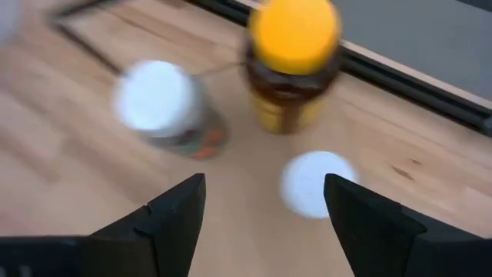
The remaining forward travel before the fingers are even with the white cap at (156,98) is 66 millimeters.
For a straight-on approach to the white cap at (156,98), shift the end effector 68 millimeters to the left and 24 millimeters up.
